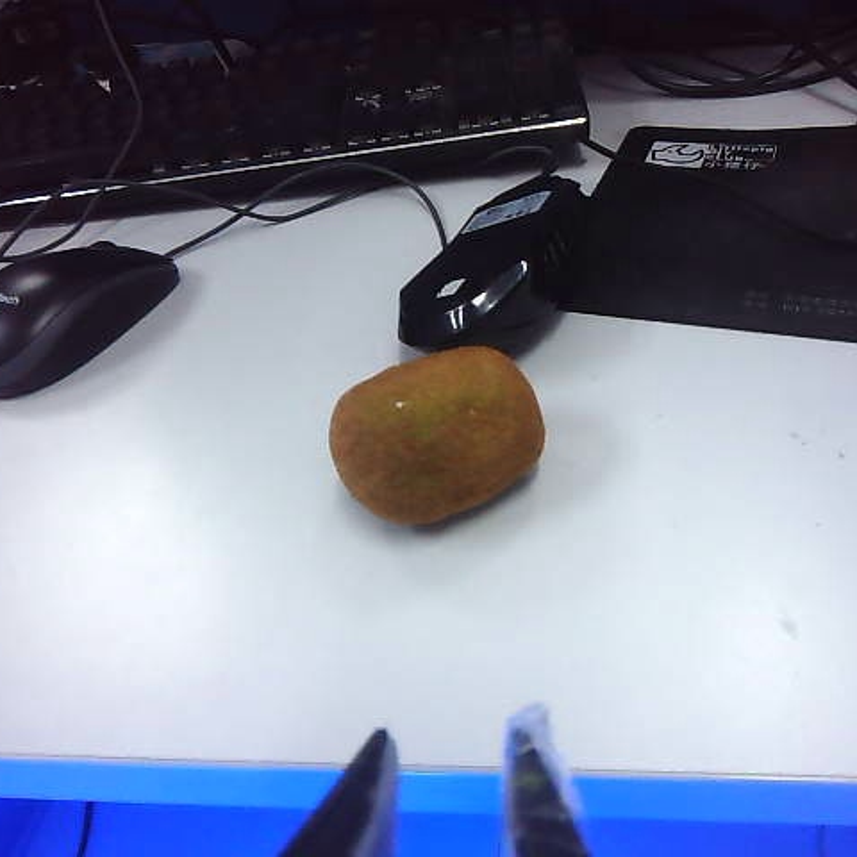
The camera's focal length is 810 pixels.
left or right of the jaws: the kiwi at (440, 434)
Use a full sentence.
Relative to the end effector, the kiwi at (440, 434) falls on the left.
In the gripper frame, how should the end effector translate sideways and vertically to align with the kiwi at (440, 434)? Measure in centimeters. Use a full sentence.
Aligning the claw with the kiwi at (440, 434) in gripper coordinates takes 2.1 centimeters to the left and 5.3 centimeters down.
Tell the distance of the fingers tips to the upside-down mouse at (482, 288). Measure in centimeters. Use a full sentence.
The upside-down mouse at (482, 288) is located 23.8 centimeters from the end effector's fingertips.
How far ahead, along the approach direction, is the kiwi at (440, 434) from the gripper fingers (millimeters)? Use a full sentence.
Counting only the direction the gripper points, the kiwi at (440, 434) is ahead of the jaw tips by 153 millimeters.
